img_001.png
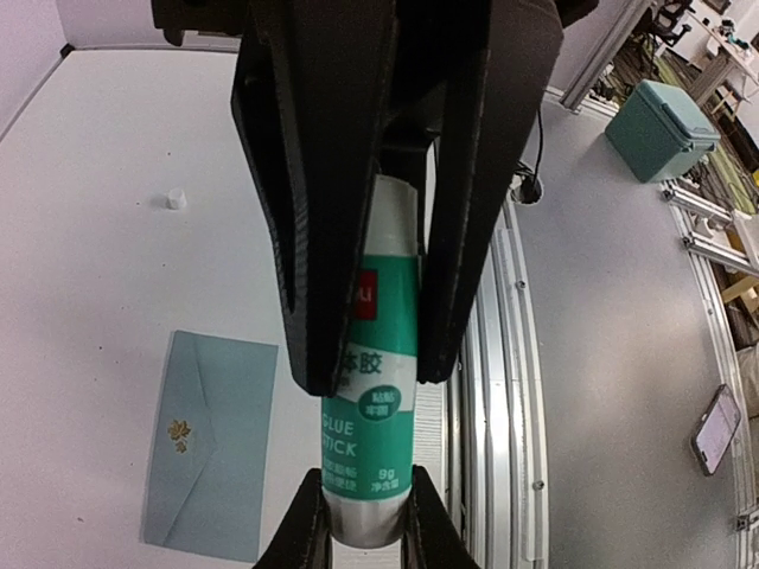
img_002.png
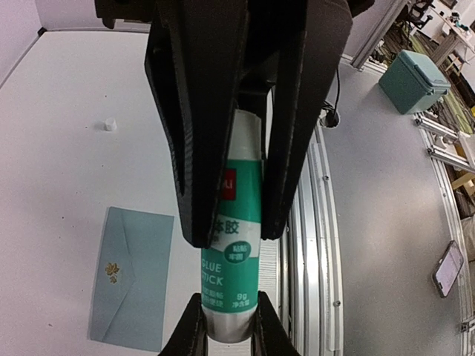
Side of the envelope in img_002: left.
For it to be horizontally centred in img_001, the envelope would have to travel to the right.
